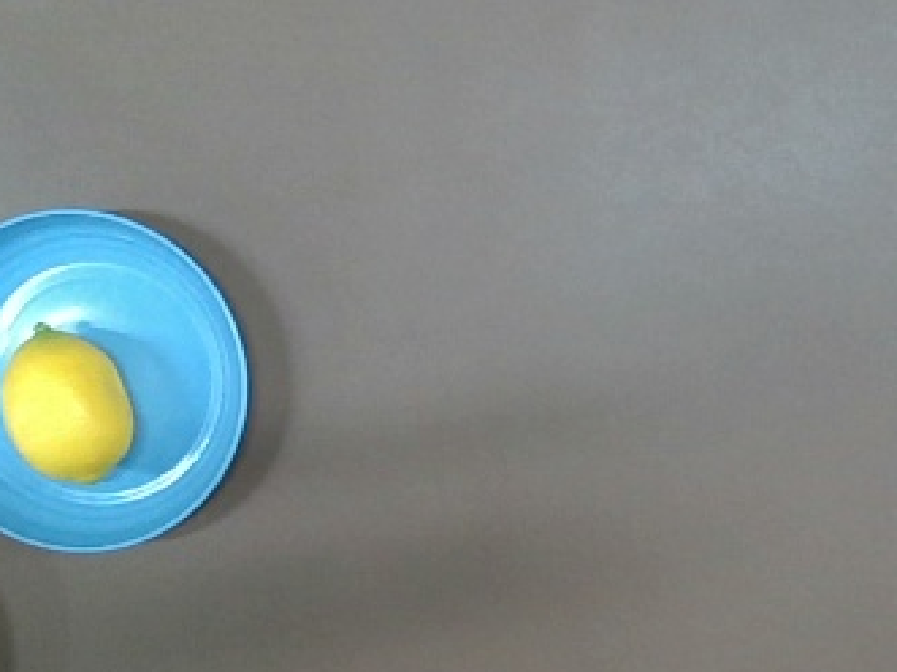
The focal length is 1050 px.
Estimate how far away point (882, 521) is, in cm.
62.8
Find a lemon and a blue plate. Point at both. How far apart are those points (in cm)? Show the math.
Lemon: pixel (66, 405), depth ~ 56.2 cm
Blue plate: pixel (90, 275), depth ~ 60.8 cm
Offset across the image ~ 7.4 cm
Depth offset = 60.8 - 56.2 = 4.6 cm
Straight-line distance = sqrt(offset across the image**2 + depth offset**2) = sqrt(7.4**2 + 4.6**2) = 8.7 cm
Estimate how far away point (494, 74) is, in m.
0.607
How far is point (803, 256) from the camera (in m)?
0.615
